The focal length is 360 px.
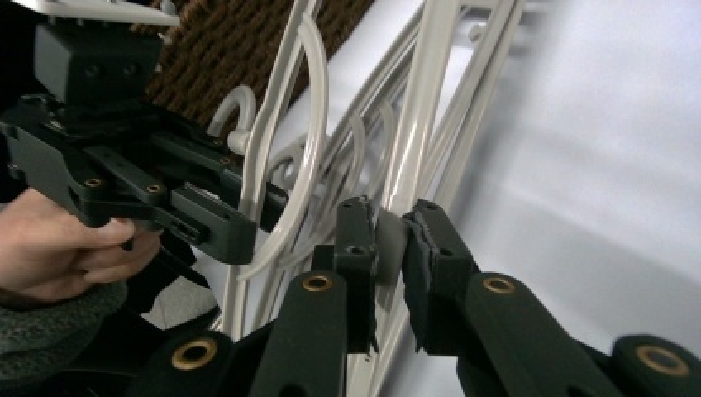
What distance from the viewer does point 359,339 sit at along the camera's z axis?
0.081 metres

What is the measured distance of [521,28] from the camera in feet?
0.740

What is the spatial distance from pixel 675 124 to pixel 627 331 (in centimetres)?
9.0

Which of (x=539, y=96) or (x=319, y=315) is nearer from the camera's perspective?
(x=319, y=315)

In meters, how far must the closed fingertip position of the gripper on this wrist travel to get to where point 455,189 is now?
0.083

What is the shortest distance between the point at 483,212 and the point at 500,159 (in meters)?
0.032

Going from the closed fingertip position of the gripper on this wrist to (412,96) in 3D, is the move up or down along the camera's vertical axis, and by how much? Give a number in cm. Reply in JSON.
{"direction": "up", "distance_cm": 3.5}

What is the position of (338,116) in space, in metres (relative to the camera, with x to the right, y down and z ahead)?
(-0.010, -0.070, 0.309)

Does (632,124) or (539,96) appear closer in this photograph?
(632,124)

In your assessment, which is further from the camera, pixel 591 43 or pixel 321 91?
pixel 591 43

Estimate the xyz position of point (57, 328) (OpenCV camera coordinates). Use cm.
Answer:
(-19.3, 8.5, 23.4)

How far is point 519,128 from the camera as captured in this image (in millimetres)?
197

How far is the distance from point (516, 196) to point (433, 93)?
0.354 ft

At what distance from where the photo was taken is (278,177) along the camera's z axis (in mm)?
314

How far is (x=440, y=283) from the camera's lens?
75 mm

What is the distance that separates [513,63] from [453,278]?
7.52 inches

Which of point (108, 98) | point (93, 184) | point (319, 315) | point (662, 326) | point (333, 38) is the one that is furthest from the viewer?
point (333, 38)

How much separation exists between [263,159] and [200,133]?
0.229 feet

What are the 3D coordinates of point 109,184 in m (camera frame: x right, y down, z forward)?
(-0.106, -0.006, 0.157)

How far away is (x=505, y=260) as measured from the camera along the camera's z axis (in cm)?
17.2

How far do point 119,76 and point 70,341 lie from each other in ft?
0.643

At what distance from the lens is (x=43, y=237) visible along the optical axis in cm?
17.8

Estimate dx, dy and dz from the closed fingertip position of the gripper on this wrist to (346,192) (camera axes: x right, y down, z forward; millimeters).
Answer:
(-11, -11, 143)

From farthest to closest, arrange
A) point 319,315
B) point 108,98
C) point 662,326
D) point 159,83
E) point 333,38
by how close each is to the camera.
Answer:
point 333,38
point 159,83
point 108,98
point 662,326
point 319,315

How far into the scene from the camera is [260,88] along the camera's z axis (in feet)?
1.103

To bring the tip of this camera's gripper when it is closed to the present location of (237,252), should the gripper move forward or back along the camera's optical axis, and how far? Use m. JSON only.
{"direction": "forward", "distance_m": 0.039}

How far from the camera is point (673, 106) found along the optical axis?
155 millimetres
